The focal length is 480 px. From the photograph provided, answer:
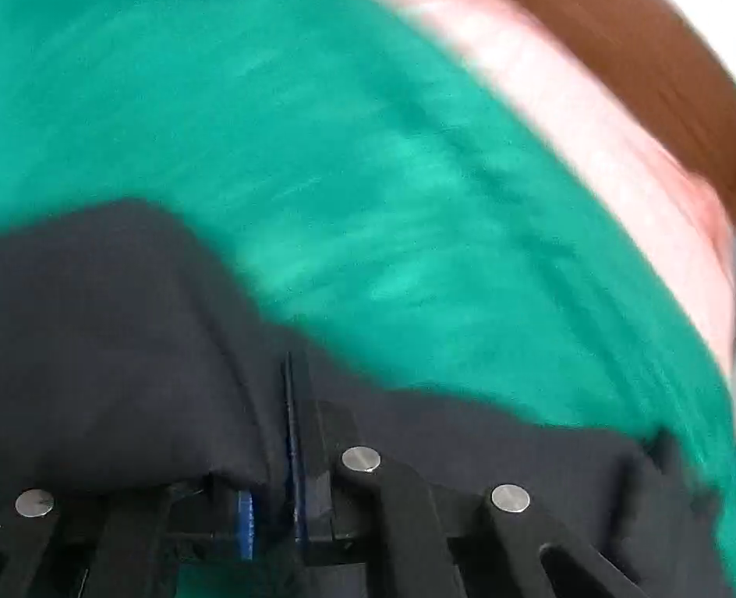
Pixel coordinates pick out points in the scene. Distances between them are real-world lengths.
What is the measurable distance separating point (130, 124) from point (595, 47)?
1.69 m

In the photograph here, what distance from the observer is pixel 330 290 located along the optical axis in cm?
29.0

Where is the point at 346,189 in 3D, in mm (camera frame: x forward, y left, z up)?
(348, 15, 81)

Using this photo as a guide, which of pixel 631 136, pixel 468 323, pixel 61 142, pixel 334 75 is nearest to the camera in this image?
pixel 61 142

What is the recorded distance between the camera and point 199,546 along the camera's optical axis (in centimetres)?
6.8

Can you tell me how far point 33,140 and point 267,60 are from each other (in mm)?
236

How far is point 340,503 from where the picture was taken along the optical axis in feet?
0.26

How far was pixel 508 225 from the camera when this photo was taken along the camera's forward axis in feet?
1.58

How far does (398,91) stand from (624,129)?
1197 mm

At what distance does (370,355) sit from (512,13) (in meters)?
1.49

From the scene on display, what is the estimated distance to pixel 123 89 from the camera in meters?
0.26

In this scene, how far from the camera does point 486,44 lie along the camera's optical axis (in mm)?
1104

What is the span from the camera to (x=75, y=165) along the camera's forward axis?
218 mm

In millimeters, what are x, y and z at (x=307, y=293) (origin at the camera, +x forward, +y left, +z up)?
(276, 35, 3)

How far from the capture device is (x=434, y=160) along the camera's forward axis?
457mm

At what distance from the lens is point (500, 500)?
7.4 centimetres

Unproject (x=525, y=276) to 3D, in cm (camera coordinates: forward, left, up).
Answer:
(44.8, -15.3, 1.8)

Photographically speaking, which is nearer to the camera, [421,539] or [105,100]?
[421,539]

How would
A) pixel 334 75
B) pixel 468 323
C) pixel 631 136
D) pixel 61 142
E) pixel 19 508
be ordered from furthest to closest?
pixel 631 136 > pixel 334 75 > pixel 468 323 > pixel 61 142 > pixel 19 508

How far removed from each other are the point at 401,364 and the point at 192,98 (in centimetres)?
23.1

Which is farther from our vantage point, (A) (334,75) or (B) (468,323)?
(A) (334,75)

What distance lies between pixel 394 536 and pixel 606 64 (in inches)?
71.46

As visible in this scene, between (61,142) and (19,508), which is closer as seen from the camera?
(19,508)
